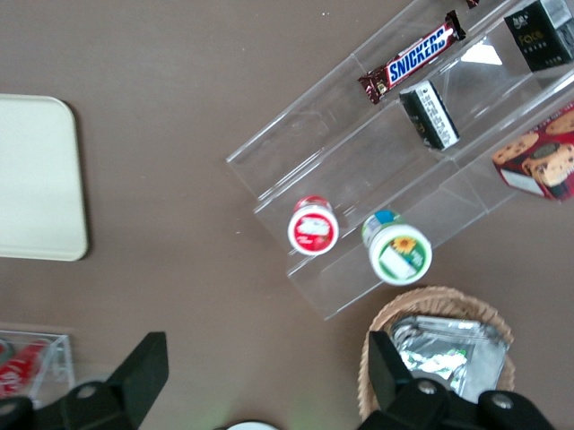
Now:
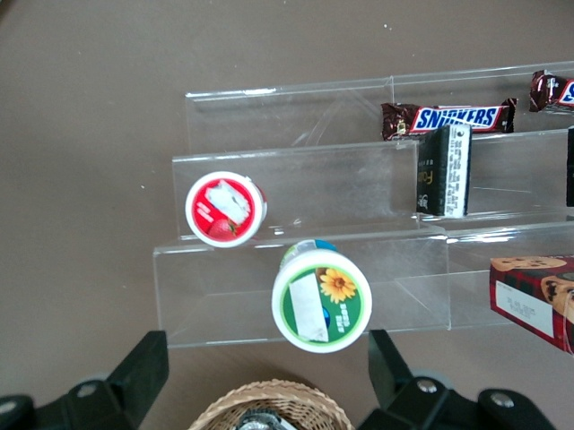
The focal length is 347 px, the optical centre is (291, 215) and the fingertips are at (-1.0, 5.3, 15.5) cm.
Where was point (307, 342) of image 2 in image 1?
[405, 280]
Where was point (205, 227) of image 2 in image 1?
[310, 247]
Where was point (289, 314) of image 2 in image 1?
[388, 272]
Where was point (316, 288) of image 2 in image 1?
[394, 252]
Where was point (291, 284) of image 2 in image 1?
[381, 258]
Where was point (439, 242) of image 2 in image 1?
[450, 164]
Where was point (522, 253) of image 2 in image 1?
[510, 139]
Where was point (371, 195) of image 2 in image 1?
[390, 153]
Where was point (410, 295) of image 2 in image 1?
[451, 207]
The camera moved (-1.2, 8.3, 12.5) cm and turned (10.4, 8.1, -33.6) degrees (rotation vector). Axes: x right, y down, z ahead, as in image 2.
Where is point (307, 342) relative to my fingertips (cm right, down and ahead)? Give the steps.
In image 1: (405, 280)
Lens distortion: small
Corrected for the turn = (405, 280) rotated by (-10.4, -8.1, 33.6) degrees = (286, 384)
Shift in y = 384 - 342 = 42 px
Pixels from centre = 384 - 215 = 169 px
Depth = (focal length · move down - pixels from centre · move ahead) / shift = (347 · 8.3 - 169 · 12.5) / 42 = (2880.1 - 2112.5) / 42 = 767.6 / 42 = 18.3 cm
Right of the camera = (x - centre x) · depth / focal length = (307 - 291) · 18.3 / 347 = 0.8 cm
Down from the camera = (y - centre y) · depth / focal length = (342 - 215) · 18.3 / 347 = 6.7 cm
Offset = (right, down, depth) - fingertips = (0.8, 6.7, 18.3) - (-1.0, 5.3, 15.5) = (1.8, 1.4, 2.8) cm
Between the fingers? no
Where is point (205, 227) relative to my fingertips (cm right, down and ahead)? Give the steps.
In image 1: (310, 247)
Lens distortion: small
Corrected for the turn = (310, 247) rotated by (-10.4, -8.1, 33.6) degrees = (223, 300)
Shift in y = 300 - 227 = 73 px
Pixels from centre = 300 - 215 = 85 px
Depth = (focal length · move down - pixels from centre · move ahead) / shift = (347 · 8.3 - 85 · 12.5) / 73 = (2880.1 - 1062.5) / 73 = 1817.6 / 73 = 24.9 cm
Right of the camera = (x - centre x) · depth / focal length = (205 - 291) · 24.9 / 347 = -6.2 cm
Down from the camera = (y - centre y) · depth / focal length = (227 - 215) · 24.9 / 347 = 0.9 cm
Offset = (right, down, depth) - fingertips = (-6.2, 0.9, 24.9) - (-1.0, 5.3, 15.5) = (-5.2, -4.4, 9.4) cm
Between the fingers? no
